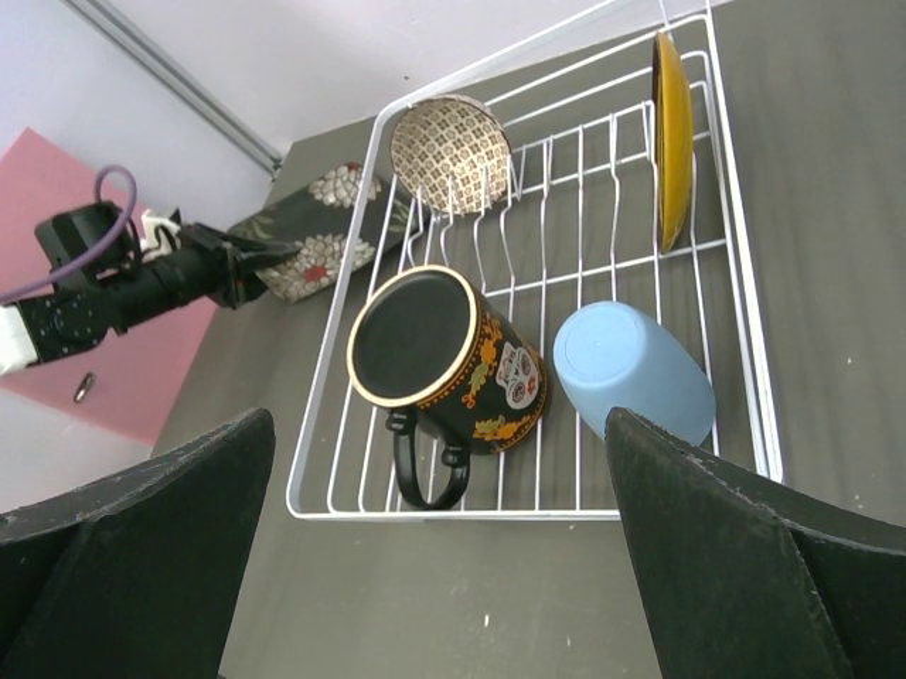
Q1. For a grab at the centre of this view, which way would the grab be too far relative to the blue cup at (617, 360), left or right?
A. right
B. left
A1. B

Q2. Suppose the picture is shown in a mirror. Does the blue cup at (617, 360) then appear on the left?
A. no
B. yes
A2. B

